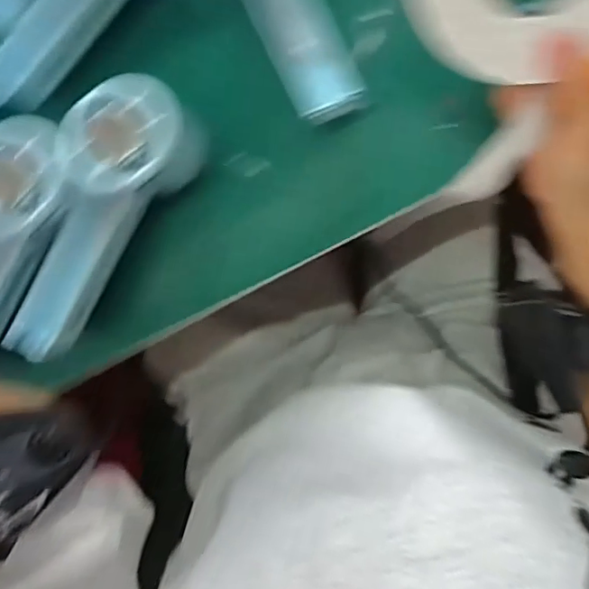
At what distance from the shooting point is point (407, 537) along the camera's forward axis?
245 mm

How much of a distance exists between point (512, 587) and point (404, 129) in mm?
241

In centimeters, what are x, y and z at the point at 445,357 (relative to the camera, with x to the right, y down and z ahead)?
(12.3, 4.5, 43.4)

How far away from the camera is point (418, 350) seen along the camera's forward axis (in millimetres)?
440

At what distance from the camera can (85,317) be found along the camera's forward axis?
0.342 m

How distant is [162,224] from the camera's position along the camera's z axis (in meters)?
0.345

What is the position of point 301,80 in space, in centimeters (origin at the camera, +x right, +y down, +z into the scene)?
(0.4, -12.1, 28.1)

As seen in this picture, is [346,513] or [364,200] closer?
[346,513]

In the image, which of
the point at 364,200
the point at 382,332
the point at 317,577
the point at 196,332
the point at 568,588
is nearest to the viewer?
the point at 568,588

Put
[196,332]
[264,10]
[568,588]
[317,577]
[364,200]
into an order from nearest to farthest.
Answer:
[568,588] < [317,577] < [264,10] < [364,200] < [196,332]

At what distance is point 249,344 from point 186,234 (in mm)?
170

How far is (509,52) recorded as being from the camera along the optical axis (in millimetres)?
220

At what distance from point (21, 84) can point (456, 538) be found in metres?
0.324

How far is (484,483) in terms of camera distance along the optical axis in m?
0.253

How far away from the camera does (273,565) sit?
0.254 metres

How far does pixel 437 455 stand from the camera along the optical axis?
0.274 metres

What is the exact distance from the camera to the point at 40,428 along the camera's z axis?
176 mm

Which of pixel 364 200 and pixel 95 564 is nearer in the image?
pixel 95 564

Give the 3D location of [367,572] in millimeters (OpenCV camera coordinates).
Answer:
(32, 107, 242)

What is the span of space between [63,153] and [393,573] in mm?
253

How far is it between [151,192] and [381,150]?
14.5 centimetres

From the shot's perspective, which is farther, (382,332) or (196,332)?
(196,332)

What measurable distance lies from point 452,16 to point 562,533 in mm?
224
